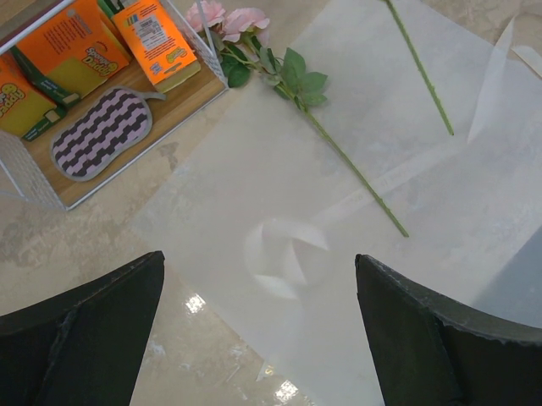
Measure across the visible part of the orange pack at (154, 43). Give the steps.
Physical size ≈ 6.9 cm
Edges: (135, 56), (177, 29)
Apparent size = √((177 - 135)² + (56 - 29)²) = 50 px
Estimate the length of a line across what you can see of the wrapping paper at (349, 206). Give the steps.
Physical size ≈ 56.9 cm
Edges: (236, 330), (495, 48)
Apparent size = √((495 - 236)² + (330 - 48)²) = 383 px
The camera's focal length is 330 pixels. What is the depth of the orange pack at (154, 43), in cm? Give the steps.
Depth = focal length · physical size / apparent size = 330 · 6.9 / 50 = 45.5 cm
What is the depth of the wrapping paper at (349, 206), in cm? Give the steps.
Depth = focal length · physical size / apparent size = 330 · 56.9 / 383 = 49.0 cm
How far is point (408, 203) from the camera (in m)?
0.465
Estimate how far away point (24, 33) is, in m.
0.257
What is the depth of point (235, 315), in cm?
44.6
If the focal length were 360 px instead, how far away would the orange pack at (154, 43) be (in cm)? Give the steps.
Depth = focal length · physical size / apparent size = 360 · 6.9 / 50 = 49.7 cm
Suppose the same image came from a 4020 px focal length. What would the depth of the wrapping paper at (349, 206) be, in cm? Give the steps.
Depth = focal length · physical size / apparent size = 4020 · 56.9 / 383 = 597.2 cm
